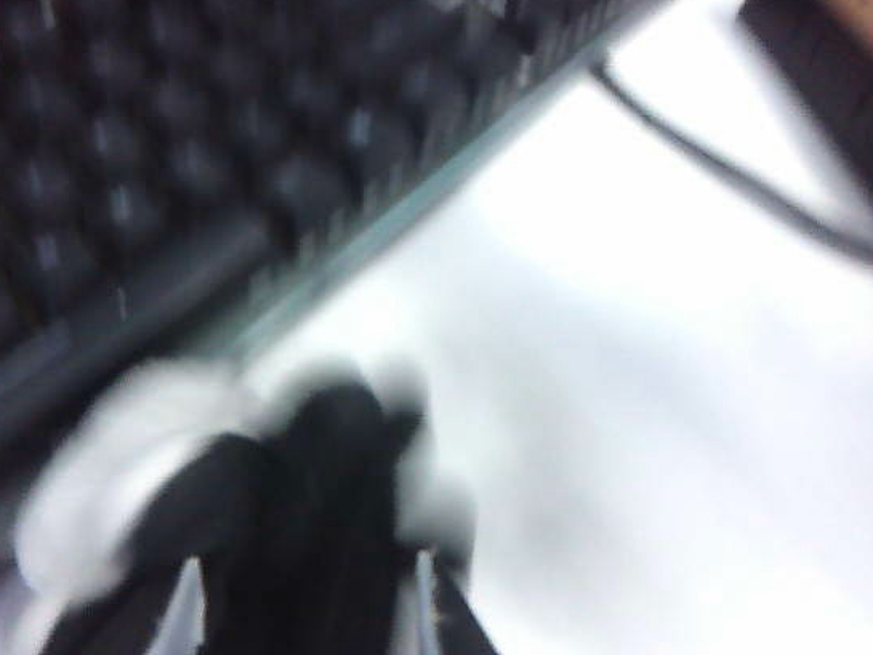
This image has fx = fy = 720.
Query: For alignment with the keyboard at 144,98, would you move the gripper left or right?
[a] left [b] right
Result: a
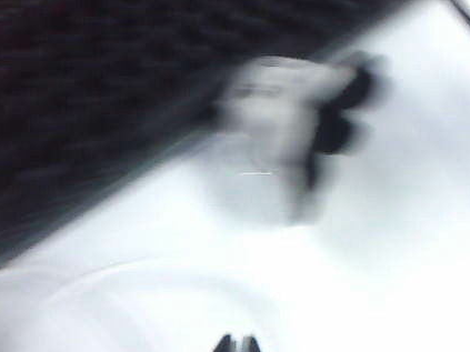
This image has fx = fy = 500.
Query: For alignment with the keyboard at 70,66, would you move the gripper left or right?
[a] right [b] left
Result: b
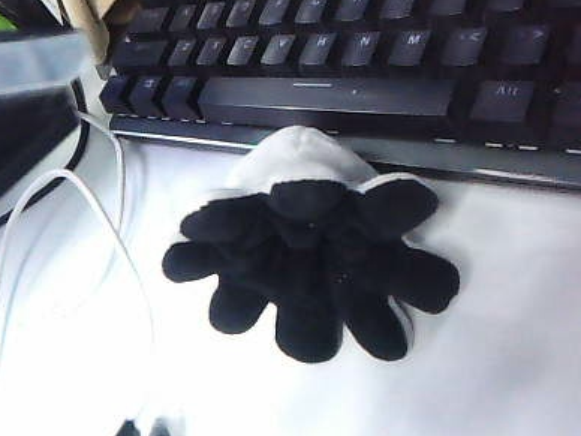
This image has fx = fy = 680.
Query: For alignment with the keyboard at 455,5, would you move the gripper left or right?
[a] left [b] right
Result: b
